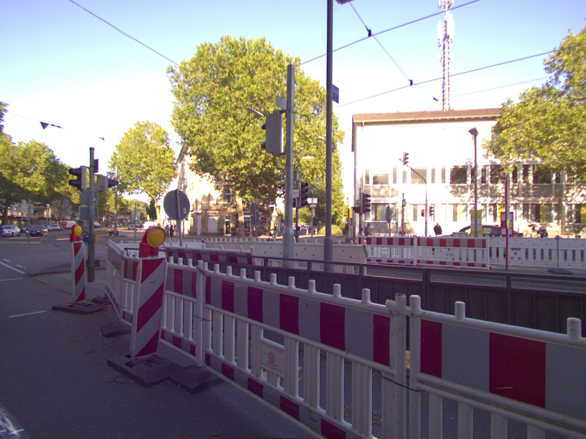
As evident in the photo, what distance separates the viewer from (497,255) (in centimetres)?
1249

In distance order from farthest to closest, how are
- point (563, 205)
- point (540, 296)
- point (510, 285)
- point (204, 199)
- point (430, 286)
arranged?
point (204, 199) > point (563, 205) > point (510, 285) > point (430, 286) > point (540, 296)

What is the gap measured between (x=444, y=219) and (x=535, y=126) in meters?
11.9

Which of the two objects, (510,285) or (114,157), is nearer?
(510,285)

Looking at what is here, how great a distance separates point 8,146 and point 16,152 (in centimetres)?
171

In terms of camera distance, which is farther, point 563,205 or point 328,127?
point 563,205

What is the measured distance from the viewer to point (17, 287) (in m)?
8.35

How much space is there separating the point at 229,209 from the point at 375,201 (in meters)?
23.1

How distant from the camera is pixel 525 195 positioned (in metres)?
36.4

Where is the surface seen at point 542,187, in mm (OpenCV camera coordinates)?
(23847, -3039, 36163)

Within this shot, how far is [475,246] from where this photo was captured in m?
11.2

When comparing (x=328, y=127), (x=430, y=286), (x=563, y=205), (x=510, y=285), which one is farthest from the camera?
(x=563, y=205)

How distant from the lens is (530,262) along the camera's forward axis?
1201cm

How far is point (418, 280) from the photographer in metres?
10.4

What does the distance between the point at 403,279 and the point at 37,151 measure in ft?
239

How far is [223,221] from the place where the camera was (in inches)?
2090

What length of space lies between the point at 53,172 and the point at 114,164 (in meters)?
19.6

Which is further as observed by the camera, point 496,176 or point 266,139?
point 496,176

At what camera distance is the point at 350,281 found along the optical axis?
999 centimetres

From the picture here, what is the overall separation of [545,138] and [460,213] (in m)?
12.6

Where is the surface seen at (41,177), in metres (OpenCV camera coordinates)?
(-47.02, -7.54, 66.12)

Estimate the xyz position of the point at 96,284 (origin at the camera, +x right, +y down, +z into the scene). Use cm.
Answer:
(-481, 155, 874)

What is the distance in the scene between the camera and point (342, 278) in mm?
10565
